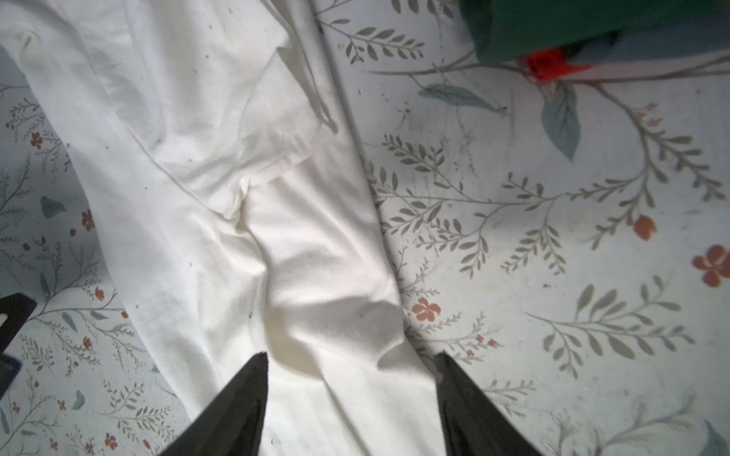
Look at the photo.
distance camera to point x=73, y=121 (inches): 7.5
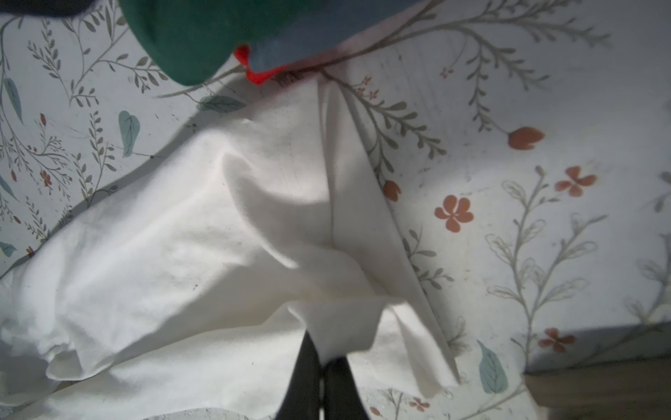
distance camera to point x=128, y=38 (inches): 5.5
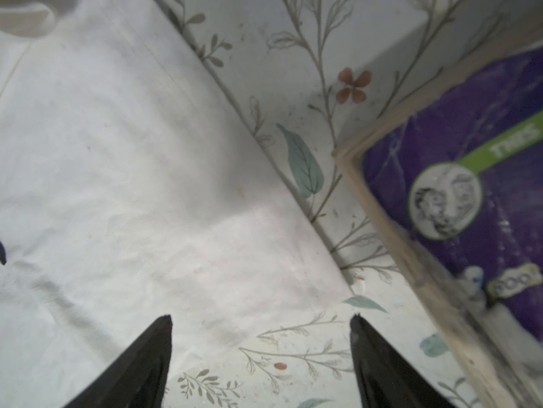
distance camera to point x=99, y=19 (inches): 4.1
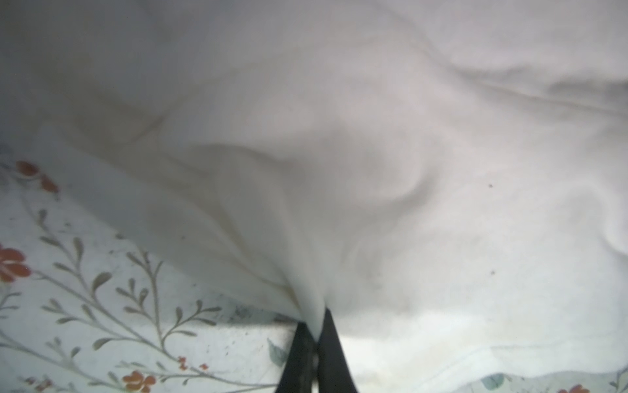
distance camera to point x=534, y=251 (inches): 3.3
